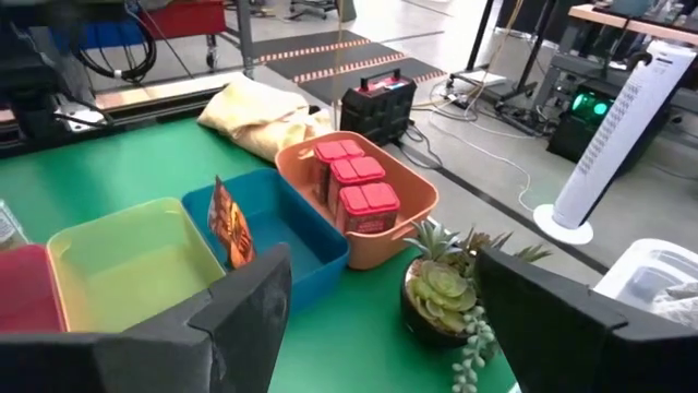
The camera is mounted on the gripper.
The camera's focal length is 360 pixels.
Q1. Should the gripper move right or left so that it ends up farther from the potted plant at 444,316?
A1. left

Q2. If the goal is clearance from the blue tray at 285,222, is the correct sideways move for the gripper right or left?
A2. right

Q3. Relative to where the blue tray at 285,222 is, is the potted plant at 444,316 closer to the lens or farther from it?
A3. closer

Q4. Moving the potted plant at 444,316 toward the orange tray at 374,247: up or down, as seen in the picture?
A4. up

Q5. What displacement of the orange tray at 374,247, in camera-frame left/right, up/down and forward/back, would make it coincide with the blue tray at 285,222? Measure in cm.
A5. left 11.7 centimeters; up 2.2 centimeters; forward 9.1 centimeters

